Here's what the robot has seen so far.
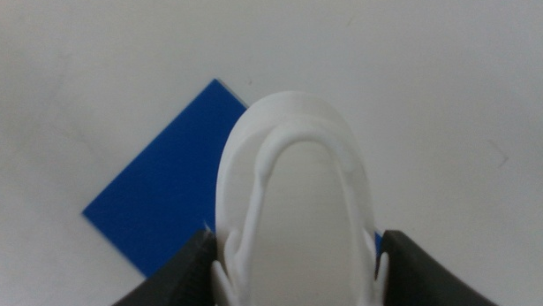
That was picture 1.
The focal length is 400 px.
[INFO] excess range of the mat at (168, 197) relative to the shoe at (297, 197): 73 millimeters
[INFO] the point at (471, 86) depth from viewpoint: 223 millimeters
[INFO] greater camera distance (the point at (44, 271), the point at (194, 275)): The point at (44, 271)
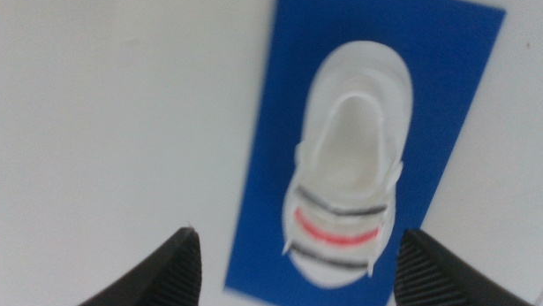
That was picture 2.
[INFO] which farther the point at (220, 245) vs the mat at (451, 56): The point at (220, 245)
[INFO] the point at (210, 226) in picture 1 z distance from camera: 211 millimeters
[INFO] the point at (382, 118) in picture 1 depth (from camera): 220 millimeters
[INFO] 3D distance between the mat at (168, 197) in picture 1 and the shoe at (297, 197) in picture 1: 97 millimeters
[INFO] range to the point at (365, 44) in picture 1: 223 millimeters
